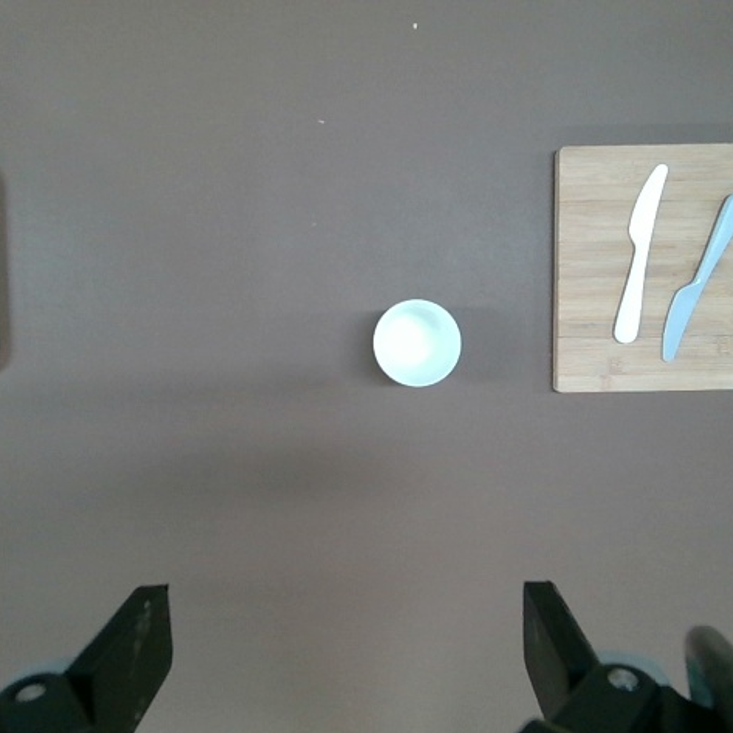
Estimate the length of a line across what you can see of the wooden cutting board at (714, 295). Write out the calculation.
Real span ≈ 23.9 cm
Endpoints: (713, 145), (716, 389)
Span in the image = √((716 - 713)² + (389 - 145)²) = 244 px
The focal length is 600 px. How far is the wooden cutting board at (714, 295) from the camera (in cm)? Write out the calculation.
Distance = focal length × real span / span in the image = 600 × 23.9 / 244 = 58.8 cm
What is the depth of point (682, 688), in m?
0.651
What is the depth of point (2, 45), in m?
0.573
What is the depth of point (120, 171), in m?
0.588
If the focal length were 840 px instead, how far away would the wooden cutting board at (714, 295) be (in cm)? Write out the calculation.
Distance = focal length × real span / span in the image = 840 × 23.9 / 244 = 82.3 cm
